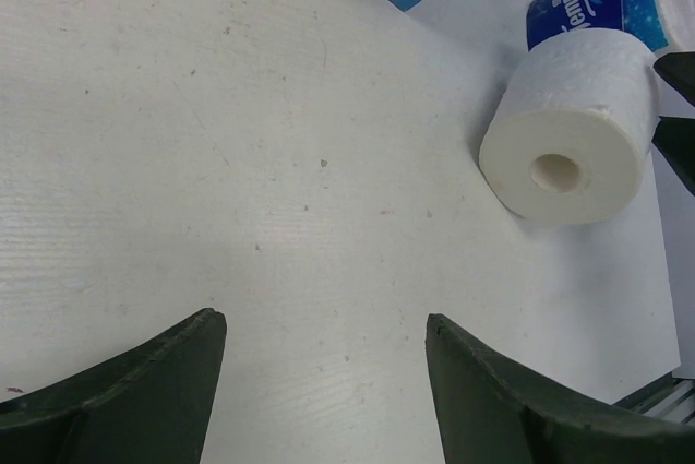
Find the true width of the plain white cylindrical paper-towel roll at pixel (564,147).

Somewhere near 102 millimetres.

What is the true length of the plain white cylindrical paper-towel roll at pixel (564,147), not its size in pixels?

I'd put the plain white cylindrical paper-towel roll at pixel (564,147) at 144 millimetres.

